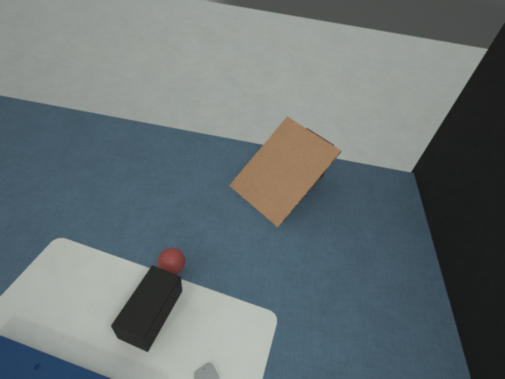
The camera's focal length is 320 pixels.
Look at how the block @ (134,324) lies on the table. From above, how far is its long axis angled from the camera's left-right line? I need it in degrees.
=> 70 deg
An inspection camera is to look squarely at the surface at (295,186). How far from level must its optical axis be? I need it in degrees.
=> 54 deg
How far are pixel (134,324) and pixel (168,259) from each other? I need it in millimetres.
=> 96 millimetres
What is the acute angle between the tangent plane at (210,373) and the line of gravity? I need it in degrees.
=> 90 deg
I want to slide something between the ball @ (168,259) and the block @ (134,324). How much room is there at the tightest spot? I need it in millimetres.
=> 7 millimetres
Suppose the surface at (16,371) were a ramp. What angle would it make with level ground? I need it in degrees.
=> 0 deg
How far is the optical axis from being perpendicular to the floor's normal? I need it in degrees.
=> 46 deg
